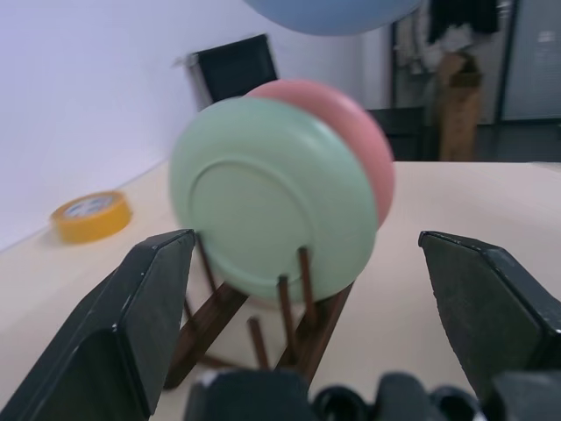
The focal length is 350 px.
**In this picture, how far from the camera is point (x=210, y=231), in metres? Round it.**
Seen from the camera, point (x=210, y=231) lies at a depth of 0.26 metres.

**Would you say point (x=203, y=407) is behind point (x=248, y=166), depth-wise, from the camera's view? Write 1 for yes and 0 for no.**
0

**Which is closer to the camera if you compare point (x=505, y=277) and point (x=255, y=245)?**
In this photo, of point (x=505, y=277) and point (x=255, y=245), the one closer to the camera is point (x=505, y=277).

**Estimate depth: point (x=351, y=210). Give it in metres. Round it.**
The scene depth at point (x=351, y=210) is 0.21 metres.

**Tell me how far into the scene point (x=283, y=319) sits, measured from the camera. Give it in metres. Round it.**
From where the picture was taken, point (x=283, y=319) is about 0.24 metres away.

